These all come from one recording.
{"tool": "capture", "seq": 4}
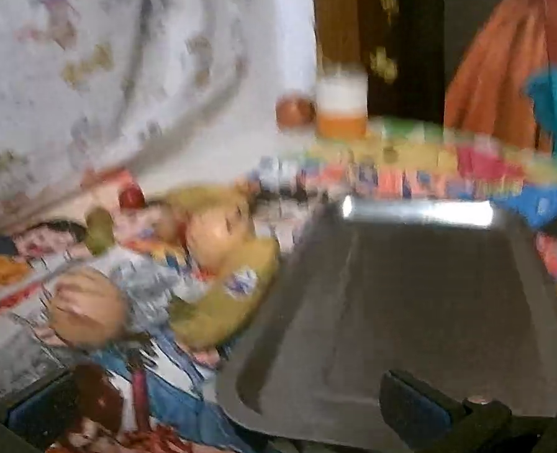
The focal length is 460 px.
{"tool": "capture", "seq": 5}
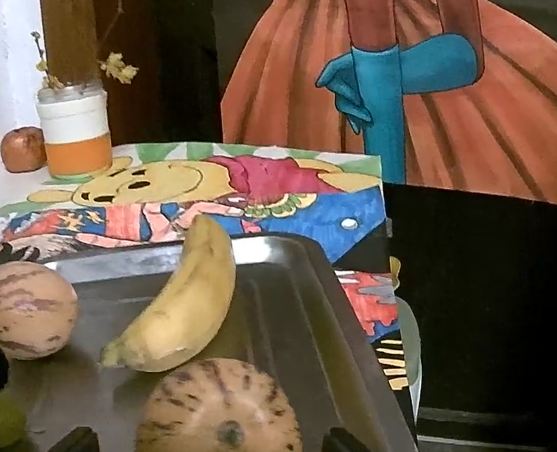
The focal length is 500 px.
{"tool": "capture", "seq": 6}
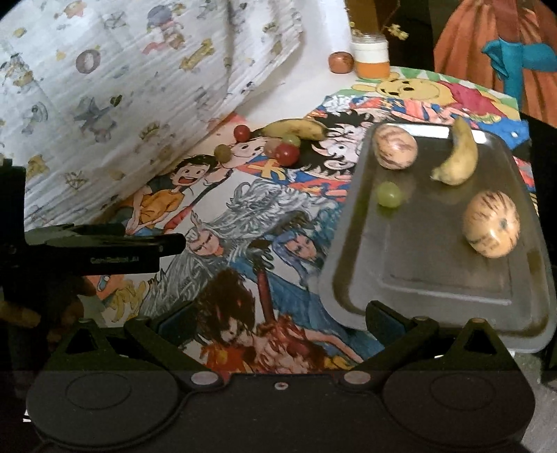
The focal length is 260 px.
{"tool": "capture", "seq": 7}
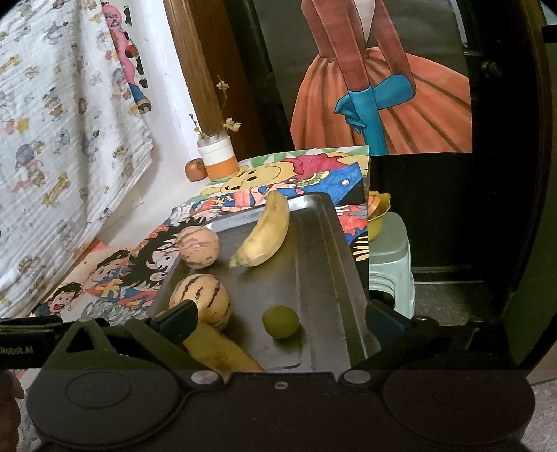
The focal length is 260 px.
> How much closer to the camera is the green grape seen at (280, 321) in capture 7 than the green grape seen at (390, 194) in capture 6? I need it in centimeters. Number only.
5.3
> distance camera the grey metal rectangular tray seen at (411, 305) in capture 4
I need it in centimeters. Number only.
31.8
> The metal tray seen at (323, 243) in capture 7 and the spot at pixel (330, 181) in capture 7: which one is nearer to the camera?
metal tray seen at (323, 243) in capture 7
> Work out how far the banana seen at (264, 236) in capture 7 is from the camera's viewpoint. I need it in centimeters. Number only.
27.2
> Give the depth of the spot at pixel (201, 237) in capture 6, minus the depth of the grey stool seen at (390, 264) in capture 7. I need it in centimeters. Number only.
-37.5
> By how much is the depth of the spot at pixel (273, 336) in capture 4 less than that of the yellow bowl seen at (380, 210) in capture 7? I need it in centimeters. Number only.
37.4
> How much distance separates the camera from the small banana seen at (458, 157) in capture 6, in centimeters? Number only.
22.1
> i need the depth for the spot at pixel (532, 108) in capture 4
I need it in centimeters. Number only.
79.0
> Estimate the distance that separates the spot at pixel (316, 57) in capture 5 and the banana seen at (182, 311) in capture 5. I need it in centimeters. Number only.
63.5
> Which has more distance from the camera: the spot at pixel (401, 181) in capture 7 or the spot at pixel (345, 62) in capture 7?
spot at pixel (401, 181) in capture 7
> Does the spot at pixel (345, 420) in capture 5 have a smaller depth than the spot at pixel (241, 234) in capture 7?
yes
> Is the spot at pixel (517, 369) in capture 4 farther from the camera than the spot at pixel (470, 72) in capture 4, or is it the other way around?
spot at pixel (470, 72) in capture 4
